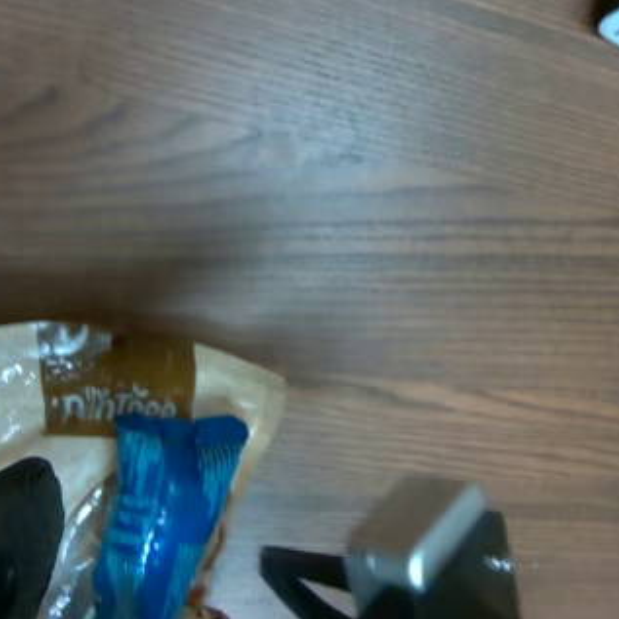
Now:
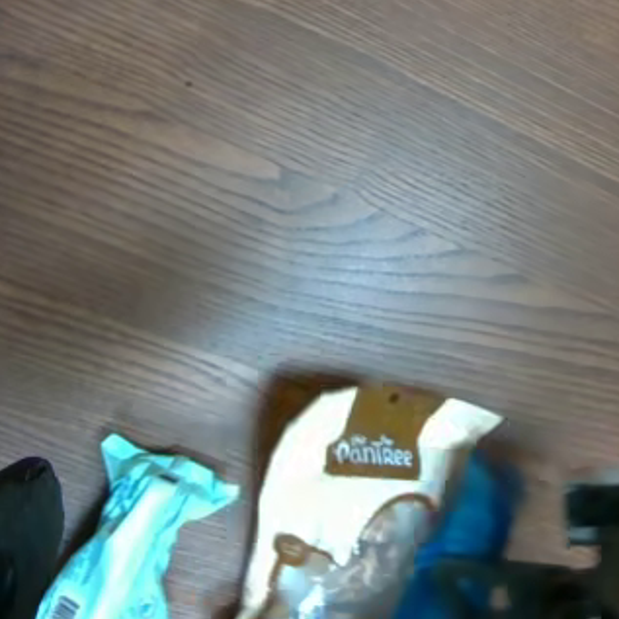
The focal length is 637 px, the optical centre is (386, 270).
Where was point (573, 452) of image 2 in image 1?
[459, 361]
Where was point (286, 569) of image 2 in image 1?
hidden
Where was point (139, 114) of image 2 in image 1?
out of view
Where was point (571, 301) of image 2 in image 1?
[426, 176]
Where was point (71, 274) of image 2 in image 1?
out of view
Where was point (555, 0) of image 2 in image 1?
out of view
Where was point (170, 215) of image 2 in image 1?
out of view
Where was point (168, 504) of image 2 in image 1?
out of view
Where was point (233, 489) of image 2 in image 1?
out of view
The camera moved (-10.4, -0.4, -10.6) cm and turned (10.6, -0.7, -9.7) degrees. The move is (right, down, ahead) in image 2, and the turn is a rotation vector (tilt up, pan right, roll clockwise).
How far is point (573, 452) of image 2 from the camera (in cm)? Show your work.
Match in image 1: (459, 361)
Lens distortion: small
Without the rotation = (459, 361) rotated by (-10.6, 0.7, 9.7) degrees = (443, 498)
Disparity in x = 443 - 573 = -130 px
Pixels from centre = 443 - 386 = 57 px
Depth = (focal length × move right - pixels from centre × move ahead) / disparity = (637 × (-10.4) - 57 × (-10.6)) / (-130) = (-6624.8 - (-604.2)) / (-130) = -6020.6 / (-130) = 46.3 cm
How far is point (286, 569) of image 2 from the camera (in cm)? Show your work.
Match in image 1: hidden, so can't triangulate
Depth by eye ≈ 40.3 cm
